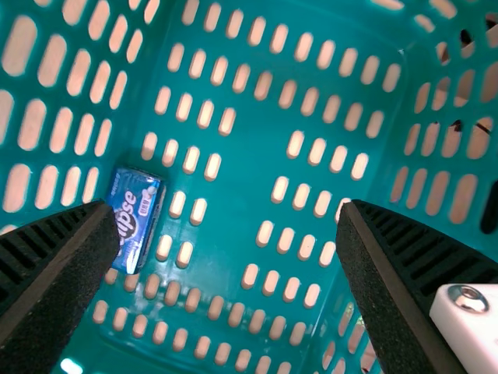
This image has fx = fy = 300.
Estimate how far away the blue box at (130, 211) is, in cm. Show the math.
Actual size ≈ 7.7 cm
Edge pixels: (115, 268), (142, 171)
Size in pixels = √((142 - 115)² + (268 - 171)²) = 101 px
Depth = focal length × actual size / size in pixels = 300 × 7.7 / 101 = 22.9 cm
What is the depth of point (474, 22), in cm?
16.5
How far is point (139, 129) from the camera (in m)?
0.24
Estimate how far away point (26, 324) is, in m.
0.06
